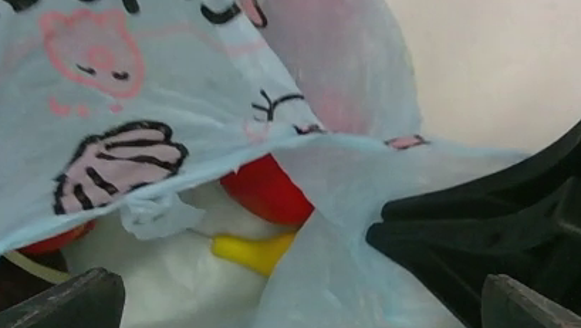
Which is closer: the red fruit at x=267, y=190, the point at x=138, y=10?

Of the point at x=138, y=10 and the red fruit at x=267, y=190, the one nearer the lens is the point at x=138, y=10.

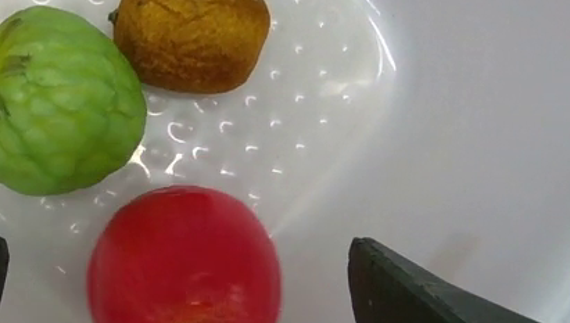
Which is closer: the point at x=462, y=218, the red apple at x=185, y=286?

Of the red apple at x=185, y=286 and the point at x=462, y=218, the one nearer the lens is the red apple at x=185, y=286.

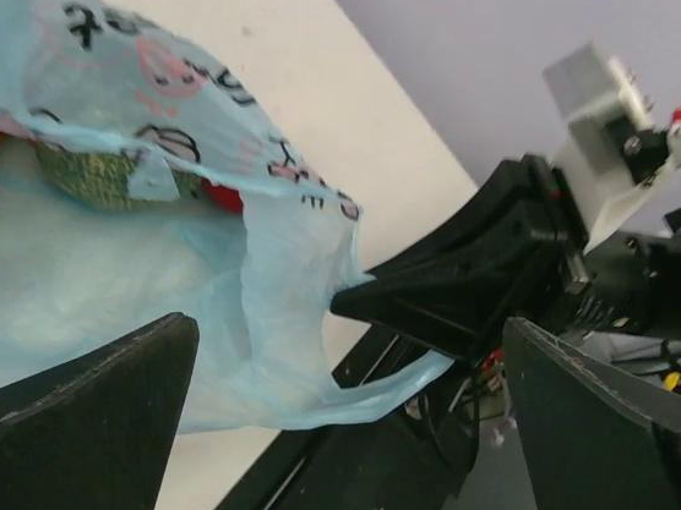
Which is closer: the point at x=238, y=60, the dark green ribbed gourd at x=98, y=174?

Of the dark green ribbed gourd at x=98, y=174 and the point at x=238, y=60, the one nearer the lens is the dark green ribbed gourd at x=98, y=174.

